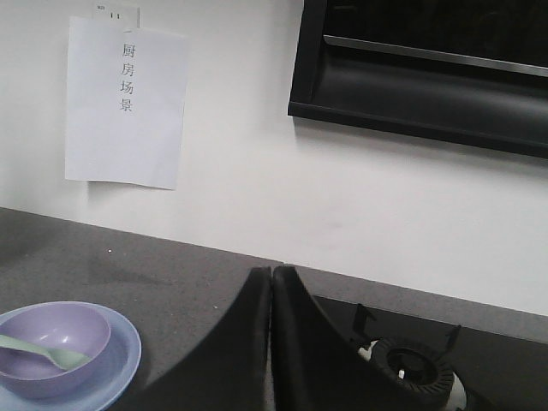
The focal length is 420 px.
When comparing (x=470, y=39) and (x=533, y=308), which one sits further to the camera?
(x=533, y=308)

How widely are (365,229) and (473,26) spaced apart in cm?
38.6

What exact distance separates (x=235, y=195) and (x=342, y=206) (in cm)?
21.0

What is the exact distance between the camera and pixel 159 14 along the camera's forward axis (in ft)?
2.440

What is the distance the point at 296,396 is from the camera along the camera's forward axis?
6.1cm

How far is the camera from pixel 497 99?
67.7cm

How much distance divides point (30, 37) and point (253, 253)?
585mm

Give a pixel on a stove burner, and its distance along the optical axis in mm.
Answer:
[419, 364], 568 mm

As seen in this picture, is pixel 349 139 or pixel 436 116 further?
pixel 349 139

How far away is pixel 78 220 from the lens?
893 millimetres

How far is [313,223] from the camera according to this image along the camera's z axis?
0.829m

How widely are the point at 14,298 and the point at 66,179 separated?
0.841 ft

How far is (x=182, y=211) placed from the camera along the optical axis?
85.8cm

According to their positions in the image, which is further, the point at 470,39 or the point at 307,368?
the point at 470,39

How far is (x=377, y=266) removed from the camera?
0.837m

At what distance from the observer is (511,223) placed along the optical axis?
0.779 m

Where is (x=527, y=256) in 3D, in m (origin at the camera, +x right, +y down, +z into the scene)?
(0.463, 0.124, 0.794)

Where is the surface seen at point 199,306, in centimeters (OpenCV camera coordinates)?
(-12.4, 18.7, 67.8)
